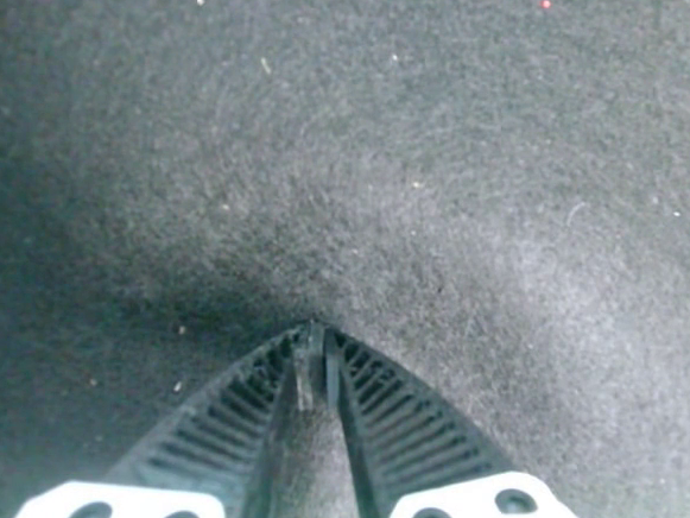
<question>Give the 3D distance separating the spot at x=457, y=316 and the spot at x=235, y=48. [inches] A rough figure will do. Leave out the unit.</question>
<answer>3</answer>
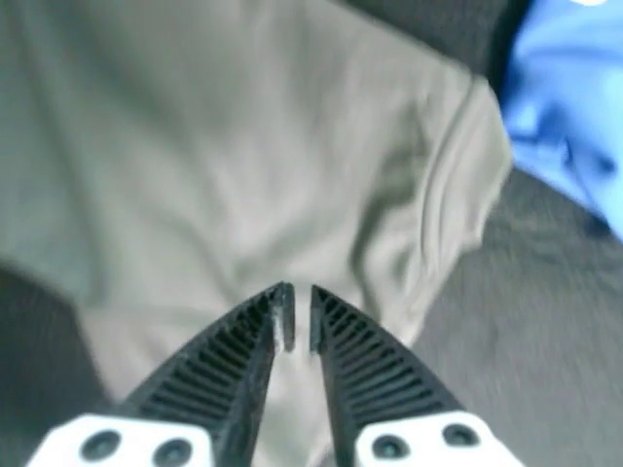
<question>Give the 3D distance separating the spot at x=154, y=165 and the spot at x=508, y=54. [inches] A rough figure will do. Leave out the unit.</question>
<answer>7</answer>
